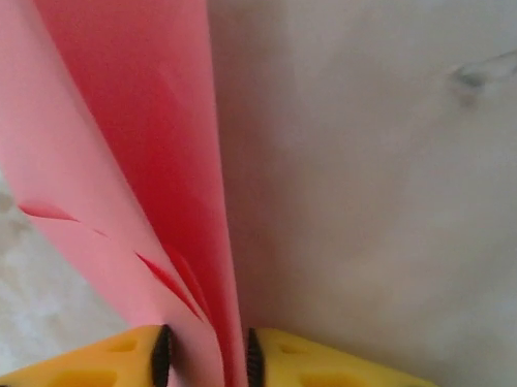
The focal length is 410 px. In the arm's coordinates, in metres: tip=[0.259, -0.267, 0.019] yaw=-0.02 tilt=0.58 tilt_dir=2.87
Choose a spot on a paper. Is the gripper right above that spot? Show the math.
Paper: at (119, 123)
Spot straight below the gripper: (208, 346)
Error right in the picture ~ -0.026 m
Error up in the picture ~ 0.049 m
Picture right, in the arm's axes = (cos(yaw), sin(yaw)) = (cos(-0.02), sin(-0.02)) = (1.000, -0.020)
Picture up, in the arm's axes = (-sin(yaw), cos(yaw)) = (0.020, 1.000)
Move = error right * picture right + error up * picture up = -0.026 * (1.000, -0.020) + 0.049 * (0.020, 1.000) = (-0.025, 0.050) m
Target = tip + move = (0.259, -0.267) + (-0.025, 0.050) = (0.234, -0.217) m
Distance to move = sqrt((-0.025)**2 + 0.050**2) = 0.056 m
Lined up (within 0.02 m)? 0.056 >= 0.02, so no
